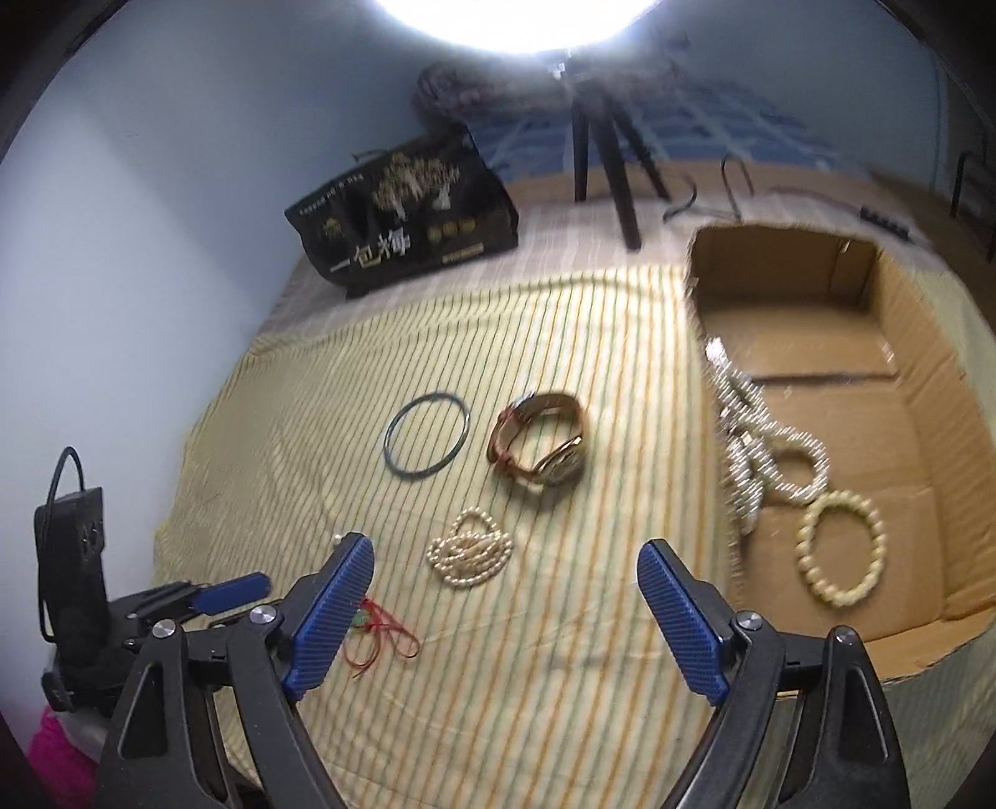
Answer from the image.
Depth estimate for the black tripod at (596, 111), please. Give it in cm. Round it.
24 centimeters

I want to know how far the brown watch at (565, 462) is from the camera. Give it in cm. Round it.
21 centimeters

How wide is the brown watch at (565, 462), so I know how far to open the claw, in cm? Round it.
6 centimeters

